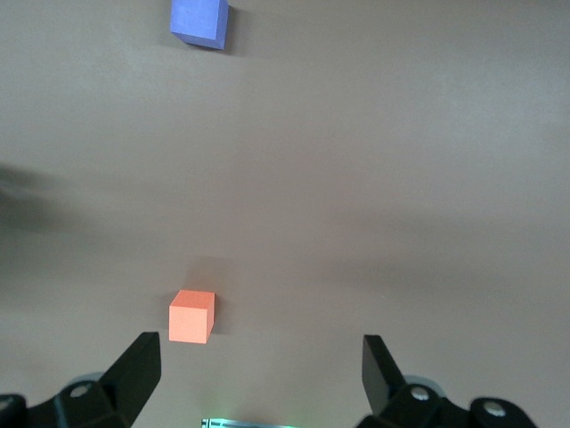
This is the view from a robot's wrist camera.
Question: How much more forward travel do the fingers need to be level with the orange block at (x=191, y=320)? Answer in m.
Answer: About 0.368 meters along the axis.

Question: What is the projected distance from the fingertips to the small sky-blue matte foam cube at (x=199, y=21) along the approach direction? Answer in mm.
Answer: Roughly 306 millimeters.

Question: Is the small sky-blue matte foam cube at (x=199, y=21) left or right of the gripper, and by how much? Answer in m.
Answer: For the small sky-blue matte foam cube at (x=199, y=21): 0.099 meters to the left.

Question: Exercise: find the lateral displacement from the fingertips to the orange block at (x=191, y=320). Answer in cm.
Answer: Best guess: 13.8 centimeters to the left.

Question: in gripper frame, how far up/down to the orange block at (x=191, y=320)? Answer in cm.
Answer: The gripper's vertical error to the orange block at (x=191, y=320), expressed in its own frame, is 15.0 centimeters down.

